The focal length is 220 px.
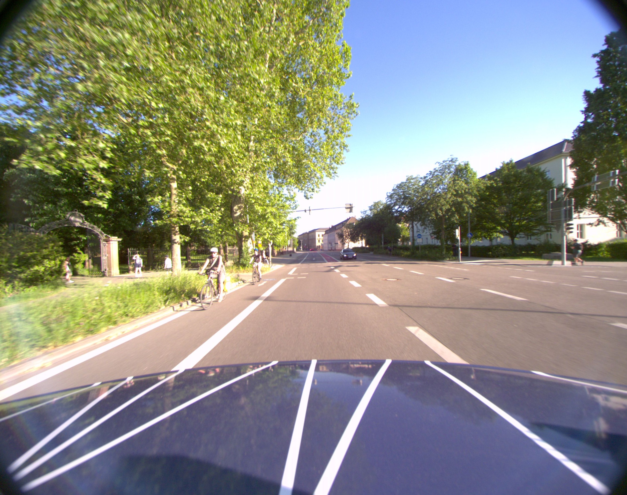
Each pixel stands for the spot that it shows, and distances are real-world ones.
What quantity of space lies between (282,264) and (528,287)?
71.5 ft

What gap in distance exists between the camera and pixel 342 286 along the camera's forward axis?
9.67m

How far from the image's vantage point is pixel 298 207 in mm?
17779

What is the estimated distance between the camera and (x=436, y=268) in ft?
51.7

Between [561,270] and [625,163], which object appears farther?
[625,163]

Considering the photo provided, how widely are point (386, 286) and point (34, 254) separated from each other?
57.9 ft

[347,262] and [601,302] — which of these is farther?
[347,262]

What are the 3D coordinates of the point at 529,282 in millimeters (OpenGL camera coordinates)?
(9195, -1399, -9412)

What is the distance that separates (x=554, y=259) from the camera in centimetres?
1995

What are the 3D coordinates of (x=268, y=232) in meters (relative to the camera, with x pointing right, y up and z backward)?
(-3.72, 1.41, -17.55)

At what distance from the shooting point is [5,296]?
10.6 metres

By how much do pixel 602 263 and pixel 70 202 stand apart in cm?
4891

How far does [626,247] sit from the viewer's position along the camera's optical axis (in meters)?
17.5

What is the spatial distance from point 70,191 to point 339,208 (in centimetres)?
2496

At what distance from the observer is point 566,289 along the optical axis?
314 inches

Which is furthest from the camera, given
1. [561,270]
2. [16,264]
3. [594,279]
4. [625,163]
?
[625,163]

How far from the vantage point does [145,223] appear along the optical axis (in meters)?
30.7

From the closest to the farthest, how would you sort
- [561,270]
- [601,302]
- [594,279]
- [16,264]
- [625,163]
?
[601,302], [594,279], [16,264], [561,270], [625,163]

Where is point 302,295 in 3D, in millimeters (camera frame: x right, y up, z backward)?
(-463, -1675, -8100)

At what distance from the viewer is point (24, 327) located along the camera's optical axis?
3921 mm

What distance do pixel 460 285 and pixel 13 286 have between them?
2109cm

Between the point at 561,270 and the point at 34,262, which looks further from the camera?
the point at 561,270

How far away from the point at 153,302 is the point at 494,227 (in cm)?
3466
